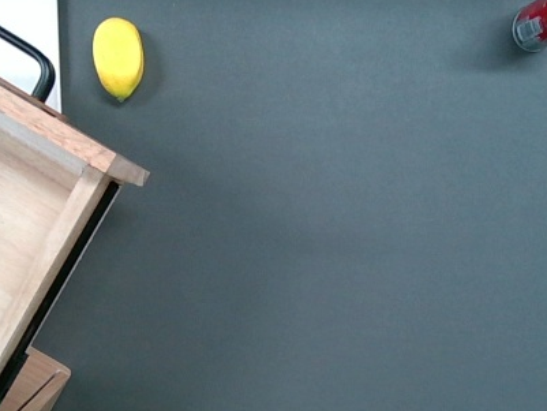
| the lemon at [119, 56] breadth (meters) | 0.054 |
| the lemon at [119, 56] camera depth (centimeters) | 57.6 |
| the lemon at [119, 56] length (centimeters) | 8.7 |
